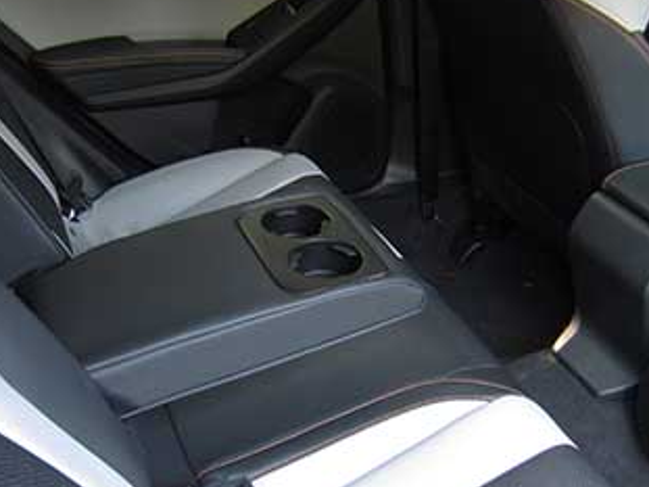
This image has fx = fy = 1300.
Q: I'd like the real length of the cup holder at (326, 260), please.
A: 8 cm
